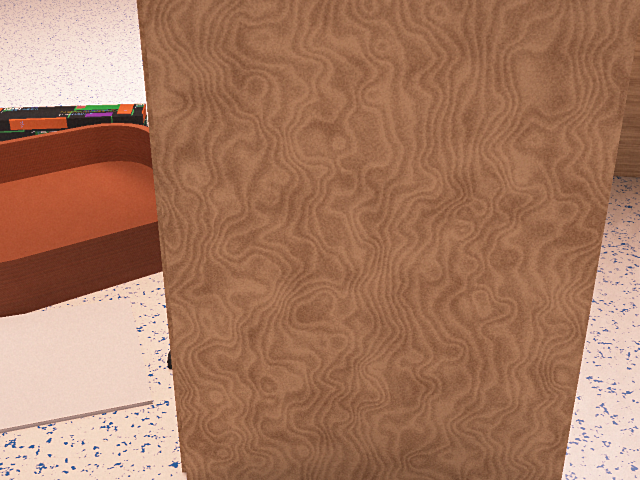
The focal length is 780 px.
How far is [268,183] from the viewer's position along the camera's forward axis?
27.3 cm

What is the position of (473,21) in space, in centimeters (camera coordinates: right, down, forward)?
(4.8, -6.8, 24.4)

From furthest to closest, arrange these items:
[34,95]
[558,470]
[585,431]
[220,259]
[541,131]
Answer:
1. [34,95]
2. [585,431]
3. [558,470]
4. [220,259]
5. [541,131]

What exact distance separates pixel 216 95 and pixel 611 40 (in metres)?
0.127

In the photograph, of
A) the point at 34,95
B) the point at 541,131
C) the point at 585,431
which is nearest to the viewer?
the point at 541,131

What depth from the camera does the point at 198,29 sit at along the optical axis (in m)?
0.252

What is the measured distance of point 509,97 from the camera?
0.253 metres

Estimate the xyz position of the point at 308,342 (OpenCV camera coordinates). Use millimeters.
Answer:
(-4, 39, 300)

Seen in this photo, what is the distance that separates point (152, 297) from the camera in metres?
0.480

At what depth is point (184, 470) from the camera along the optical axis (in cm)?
34.0

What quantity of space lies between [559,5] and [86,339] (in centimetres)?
30.8

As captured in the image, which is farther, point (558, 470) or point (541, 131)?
point (558, 470)

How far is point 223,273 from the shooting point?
0.290m

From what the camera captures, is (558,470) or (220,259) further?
(558,470)

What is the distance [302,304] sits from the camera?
0.293m

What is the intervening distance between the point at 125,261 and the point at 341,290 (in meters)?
0.241

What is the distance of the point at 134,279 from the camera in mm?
500

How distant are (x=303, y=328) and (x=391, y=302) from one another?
0.035 m

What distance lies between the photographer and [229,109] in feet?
0.863

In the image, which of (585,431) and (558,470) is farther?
(585,431)

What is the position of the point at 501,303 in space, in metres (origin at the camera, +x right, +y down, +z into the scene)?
(0.066, 0.023, 0.285)

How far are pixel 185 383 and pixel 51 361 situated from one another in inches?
5.26

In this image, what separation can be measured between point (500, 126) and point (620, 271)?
295 millimetres
